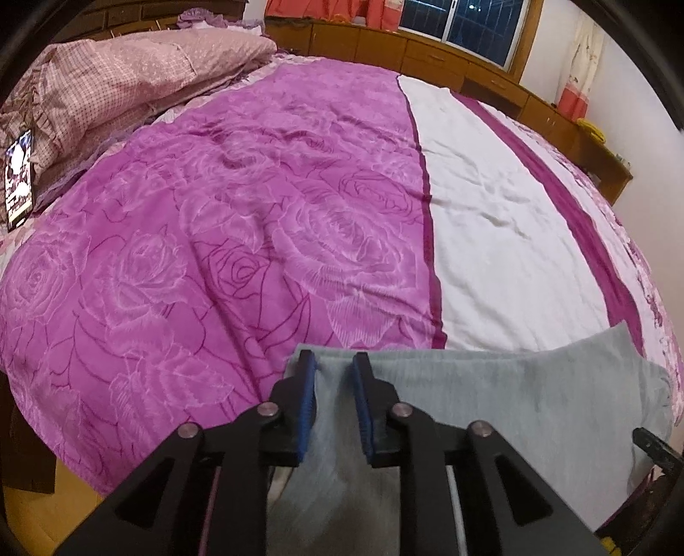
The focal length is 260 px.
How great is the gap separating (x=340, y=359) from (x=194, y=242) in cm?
12.1

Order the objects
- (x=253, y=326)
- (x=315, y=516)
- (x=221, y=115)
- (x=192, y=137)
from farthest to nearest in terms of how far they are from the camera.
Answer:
(x=221, y=115) → (x=192, y=137) → (x=253, y=326) → (x=315, y=516)

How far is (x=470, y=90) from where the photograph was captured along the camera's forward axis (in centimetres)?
145.6

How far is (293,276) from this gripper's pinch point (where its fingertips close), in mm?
50

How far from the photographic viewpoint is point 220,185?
196mm

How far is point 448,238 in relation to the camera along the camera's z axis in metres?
0.20

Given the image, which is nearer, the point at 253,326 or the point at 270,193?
the point at 253,326

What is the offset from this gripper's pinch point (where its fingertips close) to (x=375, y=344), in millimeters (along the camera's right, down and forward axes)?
(24, -8, 1)

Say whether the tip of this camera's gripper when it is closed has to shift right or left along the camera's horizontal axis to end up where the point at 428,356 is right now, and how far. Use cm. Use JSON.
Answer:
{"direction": "right", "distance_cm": 5.0}

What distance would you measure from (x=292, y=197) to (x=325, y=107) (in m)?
0.30

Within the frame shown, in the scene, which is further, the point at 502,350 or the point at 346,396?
the point at 502,350

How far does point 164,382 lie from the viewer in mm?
100

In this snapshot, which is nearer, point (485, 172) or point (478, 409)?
point (478, 409)

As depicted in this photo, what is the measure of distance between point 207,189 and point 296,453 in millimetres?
206

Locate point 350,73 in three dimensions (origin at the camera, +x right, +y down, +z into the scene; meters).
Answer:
(0.068, -0.735, 0.653)

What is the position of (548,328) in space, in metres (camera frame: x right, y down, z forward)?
(0.185, 0.031, 0.162)

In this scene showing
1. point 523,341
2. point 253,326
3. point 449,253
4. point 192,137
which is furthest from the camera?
point 192,137

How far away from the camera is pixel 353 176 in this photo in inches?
9.16

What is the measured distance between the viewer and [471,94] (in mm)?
1485

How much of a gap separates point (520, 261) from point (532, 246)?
0.187 feet

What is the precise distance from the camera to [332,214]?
185 mm

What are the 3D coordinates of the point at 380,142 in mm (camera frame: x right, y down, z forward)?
(70, -207, 316)

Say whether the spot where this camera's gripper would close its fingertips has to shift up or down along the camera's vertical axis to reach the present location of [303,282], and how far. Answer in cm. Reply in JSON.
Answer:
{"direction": "up", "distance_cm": 4.0}

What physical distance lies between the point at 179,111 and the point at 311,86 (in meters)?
0.30

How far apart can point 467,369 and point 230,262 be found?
148mm

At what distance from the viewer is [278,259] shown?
0.15 meters

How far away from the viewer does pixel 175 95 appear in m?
0.32
